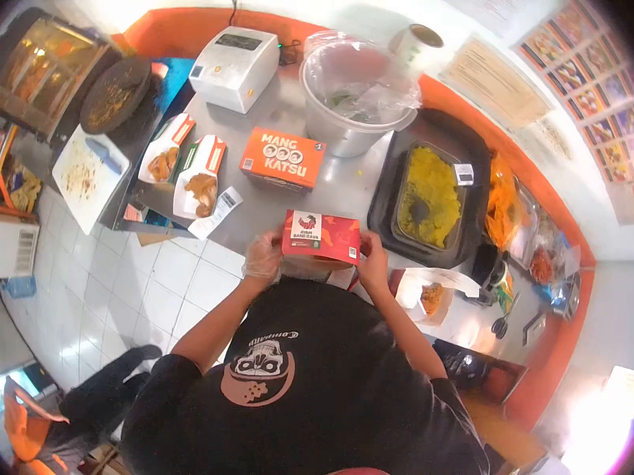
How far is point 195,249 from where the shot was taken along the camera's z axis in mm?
1397

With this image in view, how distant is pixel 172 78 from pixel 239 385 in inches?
36.65

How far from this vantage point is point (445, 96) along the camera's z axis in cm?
56.9

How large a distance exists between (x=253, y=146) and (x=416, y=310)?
605mm

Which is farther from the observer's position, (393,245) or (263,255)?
(393,245)

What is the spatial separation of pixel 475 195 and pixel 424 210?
0.622 feet

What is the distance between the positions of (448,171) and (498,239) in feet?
0.88

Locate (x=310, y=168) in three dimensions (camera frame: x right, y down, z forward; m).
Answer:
(-0.014, -0.151, 0.521)

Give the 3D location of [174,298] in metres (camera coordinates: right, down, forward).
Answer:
(-0.969, 0.417, 1.414)

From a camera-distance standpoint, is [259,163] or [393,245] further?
[393,245]

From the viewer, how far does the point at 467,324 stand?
68.7cm

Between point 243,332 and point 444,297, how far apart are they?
56.4 centimetres

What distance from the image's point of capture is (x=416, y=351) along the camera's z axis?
41.2 centimetres

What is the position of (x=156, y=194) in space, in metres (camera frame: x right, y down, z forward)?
(-0.460, -0.126, 0.583)

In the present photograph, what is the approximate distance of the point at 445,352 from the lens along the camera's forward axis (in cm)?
128.3

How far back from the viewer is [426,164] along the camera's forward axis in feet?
2.09

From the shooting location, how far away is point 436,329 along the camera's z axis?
2.201ft

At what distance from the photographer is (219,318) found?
43.4 centimetres

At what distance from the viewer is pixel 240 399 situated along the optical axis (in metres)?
0.18

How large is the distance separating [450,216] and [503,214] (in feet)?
0.80
